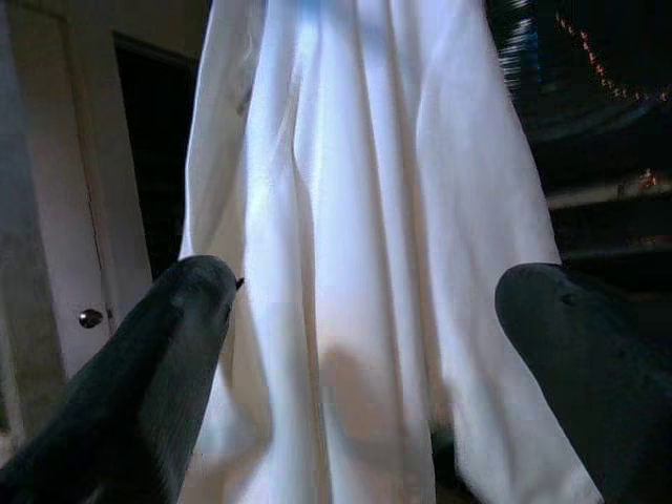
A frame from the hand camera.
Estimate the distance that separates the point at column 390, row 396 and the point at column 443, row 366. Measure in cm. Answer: Around 2.1 cm.
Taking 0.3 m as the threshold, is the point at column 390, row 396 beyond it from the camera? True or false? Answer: False.
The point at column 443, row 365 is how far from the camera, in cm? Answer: Around 14.1 cm.
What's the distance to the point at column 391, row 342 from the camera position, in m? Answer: Around 0.136 m.
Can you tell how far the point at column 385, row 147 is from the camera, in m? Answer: Around 0.150 m.
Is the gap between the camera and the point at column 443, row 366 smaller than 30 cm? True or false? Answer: True.
